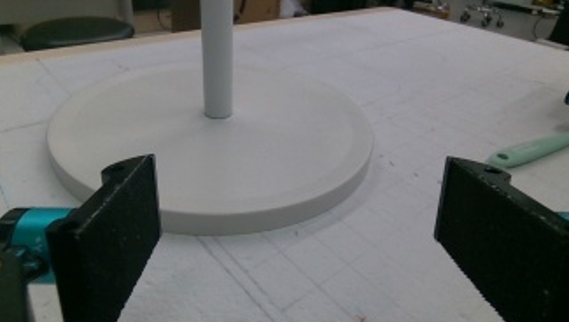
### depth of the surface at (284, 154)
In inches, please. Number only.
9

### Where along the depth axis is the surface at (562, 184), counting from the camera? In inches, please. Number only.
10

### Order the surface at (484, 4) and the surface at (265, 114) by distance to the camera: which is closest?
surface at (265, 114)

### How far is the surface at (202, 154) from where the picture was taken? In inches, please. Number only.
9

